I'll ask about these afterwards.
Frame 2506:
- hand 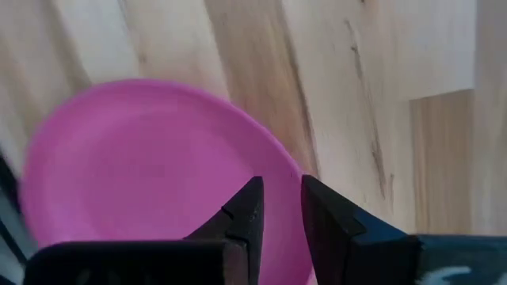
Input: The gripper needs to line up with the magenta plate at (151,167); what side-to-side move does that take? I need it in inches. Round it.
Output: Left: 3 inches
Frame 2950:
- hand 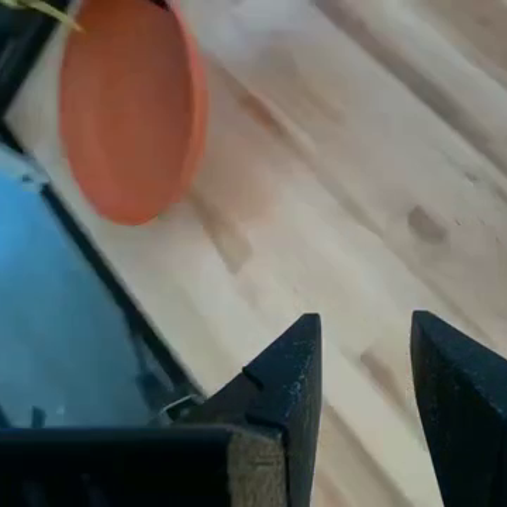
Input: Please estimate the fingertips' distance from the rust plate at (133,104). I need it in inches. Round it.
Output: 17 inches
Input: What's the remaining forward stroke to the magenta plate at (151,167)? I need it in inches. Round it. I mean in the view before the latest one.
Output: 2 inches
